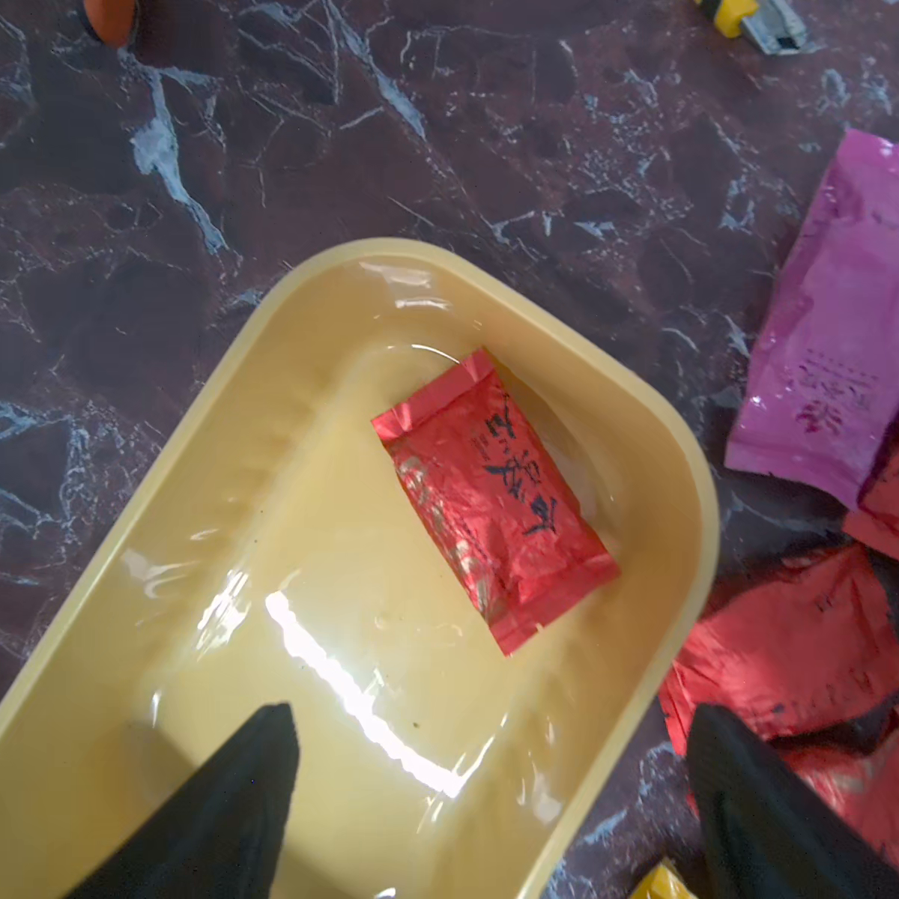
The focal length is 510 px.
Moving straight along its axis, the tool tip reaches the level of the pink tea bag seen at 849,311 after 13.5 cm.
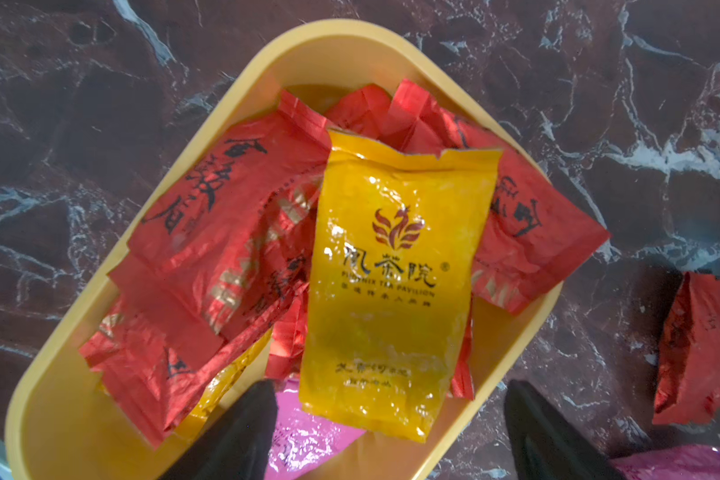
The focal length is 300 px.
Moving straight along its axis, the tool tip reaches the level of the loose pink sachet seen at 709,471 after 4.8 cm.
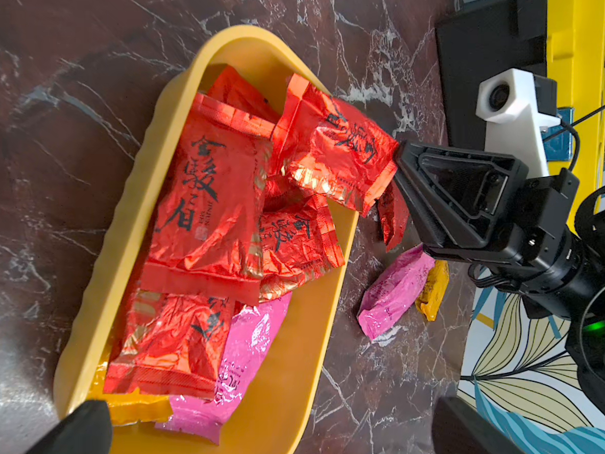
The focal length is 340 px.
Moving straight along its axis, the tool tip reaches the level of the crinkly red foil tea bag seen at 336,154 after 15.2 cm.
